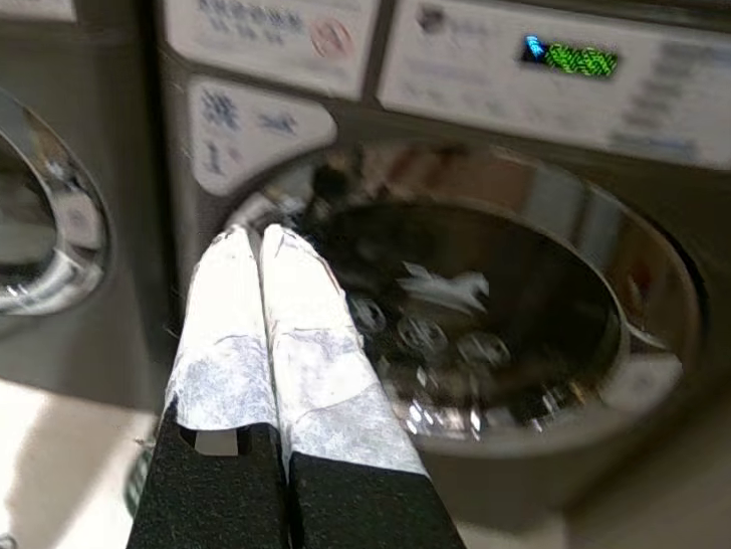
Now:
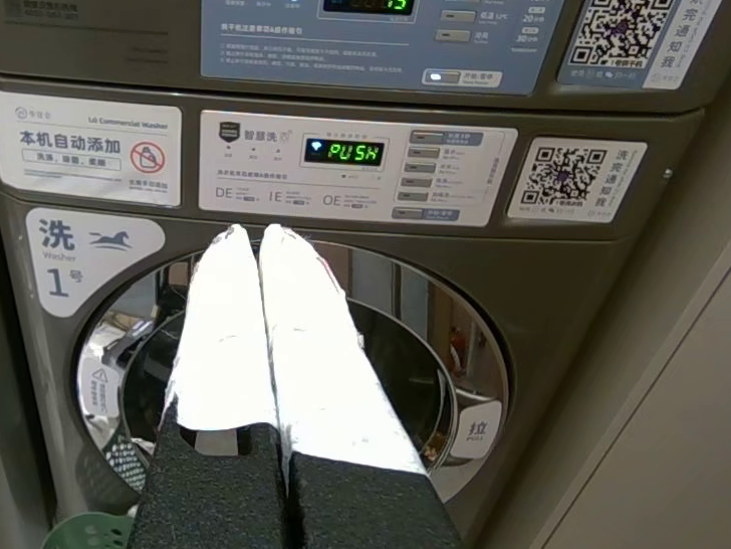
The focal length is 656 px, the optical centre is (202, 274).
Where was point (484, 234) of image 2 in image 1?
[723, 175]
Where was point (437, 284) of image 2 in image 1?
[635, 218]
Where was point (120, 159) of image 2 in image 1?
[300, 37]
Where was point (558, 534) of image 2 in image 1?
[702, 496]
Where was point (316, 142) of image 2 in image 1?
[536, 44]
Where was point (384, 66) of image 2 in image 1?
out of view
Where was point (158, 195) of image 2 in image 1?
[335, 83]
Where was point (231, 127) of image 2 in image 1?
[434, 14]
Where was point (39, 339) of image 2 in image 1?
[188, 209]
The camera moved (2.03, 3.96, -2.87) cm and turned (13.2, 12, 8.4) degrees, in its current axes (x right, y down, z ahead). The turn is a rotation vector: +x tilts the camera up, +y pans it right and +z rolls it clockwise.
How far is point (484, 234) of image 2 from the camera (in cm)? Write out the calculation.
Same point in image 1: (723, 175)
Lens distortion: too large to triangulate
Depth ≈ 64.1 cm
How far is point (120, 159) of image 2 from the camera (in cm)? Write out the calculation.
Same point in image 1: (300, 37)
Lens distortion: small
With the camera's turn undone = (300, 37) rotated by (-13.2, -12, -8.4) degrees = (137, 197)
Shift in y = 197 − 159 = 38 px
Pixels from centre = 197 − 274 = -77 px
Depth = (focal length × move down − pixels from centre × move ahead) ÷ shift = (656 × 3.96 − (-77) × (-2.87)) ÷ 38 = (2597.76 − 220.99) ÷ 38 = 2376.77 ÷ 38 = 62.5 cm
